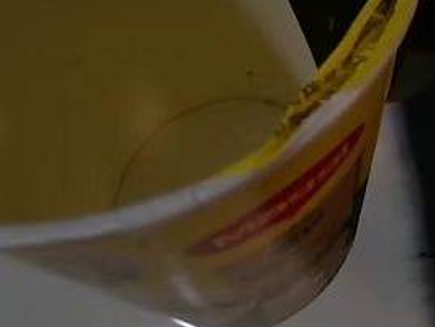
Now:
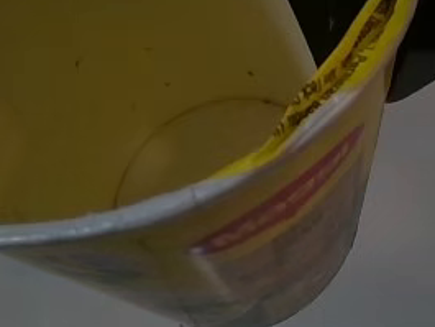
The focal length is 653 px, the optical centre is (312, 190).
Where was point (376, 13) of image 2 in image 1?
on the gripper
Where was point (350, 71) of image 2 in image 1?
on the gripper
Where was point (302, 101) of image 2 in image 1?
on the gripper
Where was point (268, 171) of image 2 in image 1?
on the gripper
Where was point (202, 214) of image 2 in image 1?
on the gripper
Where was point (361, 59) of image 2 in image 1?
on the gripper
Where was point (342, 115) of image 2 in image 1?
on the gripper
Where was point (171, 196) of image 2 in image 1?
on the gripper
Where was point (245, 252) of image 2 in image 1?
on the gripper
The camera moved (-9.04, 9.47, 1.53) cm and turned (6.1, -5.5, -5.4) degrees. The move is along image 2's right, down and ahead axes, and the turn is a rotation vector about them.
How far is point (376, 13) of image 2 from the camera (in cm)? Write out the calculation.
Same point in image 1: it moves with the camera, so can't triangulate
Depth ≈ 6.4 cm
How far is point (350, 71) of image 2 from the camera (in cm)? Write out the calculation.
Same point in image 1: it moves with the camera, so can't triangulate
Depth ≈ 6.2 cm
